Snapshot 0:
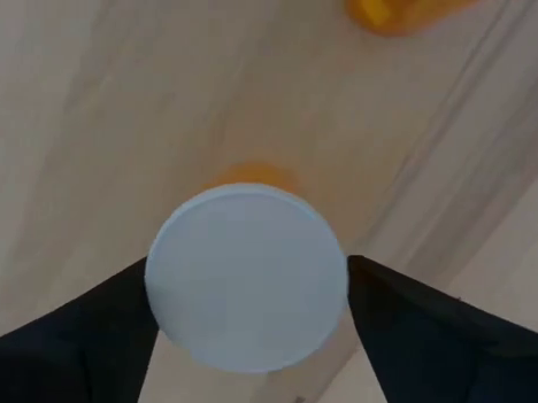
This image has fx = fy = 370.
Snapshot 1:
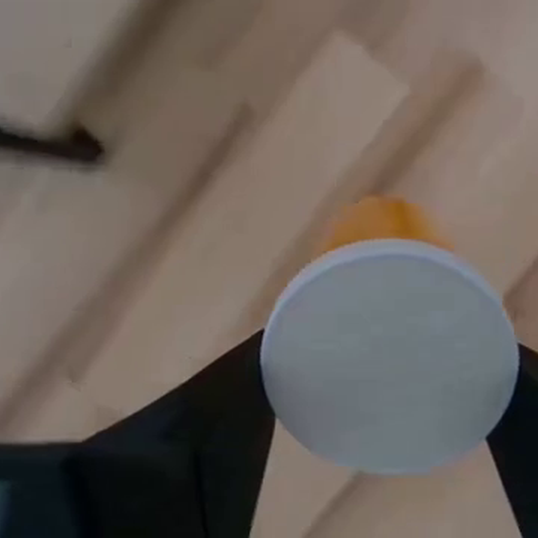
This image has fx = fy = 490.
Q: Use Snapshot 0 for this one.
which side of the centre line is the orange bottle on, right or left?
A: right
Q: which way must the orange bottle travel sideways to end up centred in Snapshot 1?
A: left
